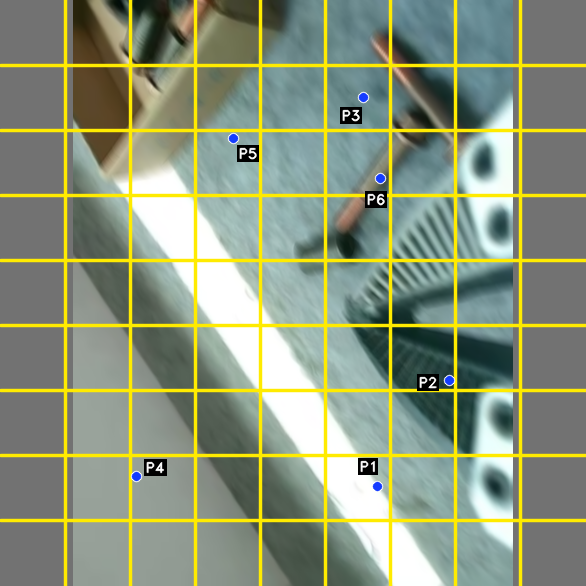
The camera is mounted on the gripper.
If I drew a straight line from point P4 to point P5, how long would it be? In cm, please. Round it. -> around 33 cm
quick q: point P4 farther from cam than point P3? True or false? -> true
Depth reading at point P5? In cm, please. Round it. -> around 27 cm
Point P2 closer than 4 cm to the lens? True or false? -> false
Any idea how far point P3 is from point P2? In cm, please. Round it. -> around 17 cm
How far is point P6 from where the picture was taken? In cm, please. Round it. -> around 21 cm
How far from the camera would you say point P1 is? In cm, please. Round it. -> around 30 cm
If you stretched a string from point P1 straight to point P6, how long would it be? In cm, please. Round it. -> around 22 cm
